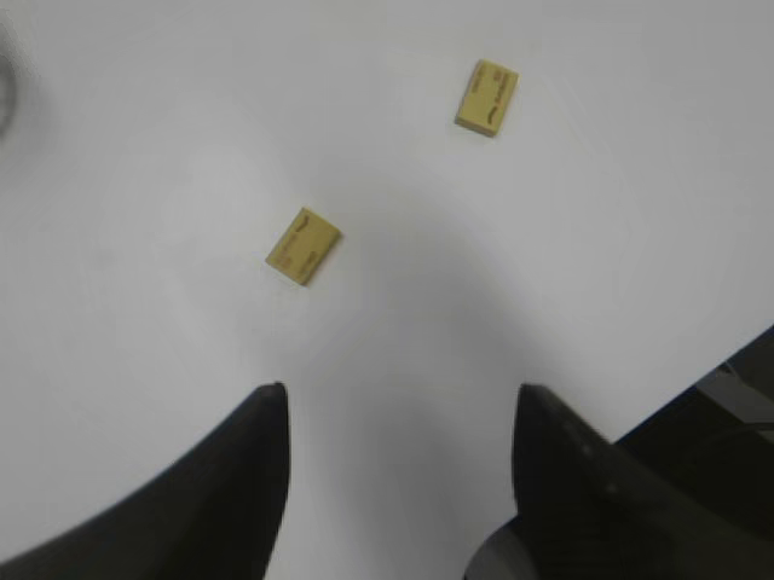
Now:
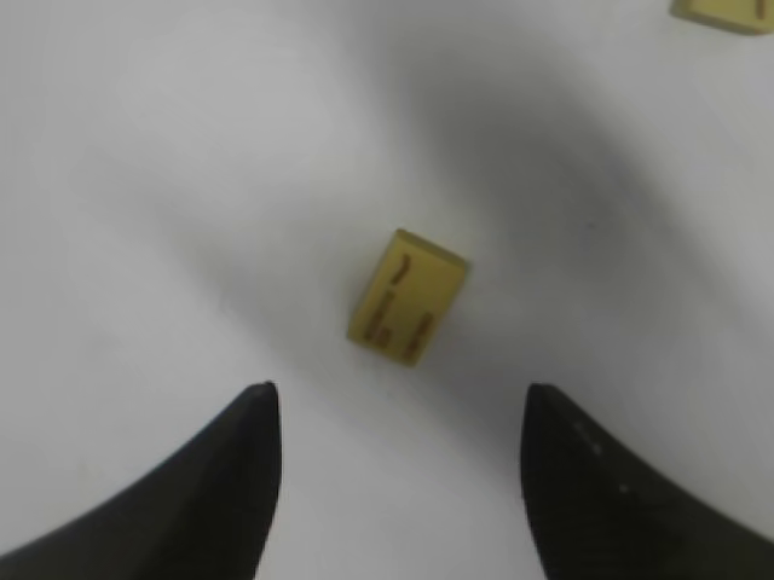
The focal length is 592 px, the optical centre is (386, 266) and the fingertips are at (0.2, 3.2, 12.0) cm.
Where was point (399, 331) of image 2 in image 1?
[296, 260]
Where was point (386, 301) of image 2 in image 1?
[291, 241]
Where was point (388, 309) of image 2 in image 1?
[292, 246]
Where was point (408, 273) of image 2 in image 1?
[306, 227]
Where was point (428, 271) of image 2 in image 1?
[318, 227]
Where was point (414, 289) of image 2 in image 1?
[307, 236]
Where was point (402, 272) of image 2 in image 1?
[303, 225]
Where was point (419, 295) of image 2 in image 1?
[310, 240]
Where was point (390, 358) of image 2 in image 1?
[290, 277]
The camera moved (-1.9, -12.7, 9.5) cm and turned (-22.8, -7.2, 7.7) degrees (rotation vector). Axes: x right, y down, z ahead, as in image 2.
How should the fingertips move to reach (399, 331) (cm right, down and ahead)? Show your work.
In image 1: (296, 260)
Lens distortion: small
With the camera's turn undone = (296, 260) rotated by (22.8, 7.2, -7.7) degrees = (351, 21)
Shift in y = 21 - 331 = -310 px
Pixels from centre = 21 - 266 = -245 px
Depth = (focal length * move down - pixels from centre * move ahead) / shift = (592 * (-12.7) - (-245) * 9.5) / (-310) = (-7518.4 - (-2327.5)) / (-310) = -5190.9 / (-310) = 16.7 cm
Right of the camera = (x - centre x) * depth / focal length = (399 - 386) * 16.7 / 592 = 0.4 cm
Down from the camera = (y - centre y) * depth / focal length = (331 - 266) * 16.7 / 592 = 1.8 cm
From the fingertips = (right, down, depth) - fingertips = (0.4, 1.8, 16.7) - (0.2, 3.2, 12.0) = (0.2, -1.4, 4.7) cm
If I closed now, would that point be between the fingertips? no
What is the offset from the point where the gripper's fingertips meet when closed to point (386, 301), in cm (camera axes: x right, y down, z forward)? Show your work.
In image 1: (291, 241)
Lens distortion: small
With the camera's turn undone = (291, 241) rotated by (22.8, 7.2, -7.7) degrees = (342, -1)
Shift in y = -1 - 301 = -302 px
Pixels from centre = -1 - 266 = -267 px
Depth = (focal length * move down - pixels from centre * move ahead) / shift = (592 * (-12.7) - (-267) * 9.5) / (-302) = (-7518.4 - (-2536.5)) / (-302) = -4981.9 / (-302) = 16.5 cm
Right of the camera = (x - centre x) * depth / focal length = (386 - 386) * 16.5 / 592 = 0.0 cm
Down from the camera = (y - centre y) * depth / focal length = (301 - 266) * 16.5 / 592 = 1.0 cm
From the fingertips = (right, down, depth) - fingertips = (0.0, 1.0, 16.5) - (0.2, 3.2, 12.0) = (-0.2, -2.2, 4.5) cm
If I closed now, would that point be between the fingertips? no
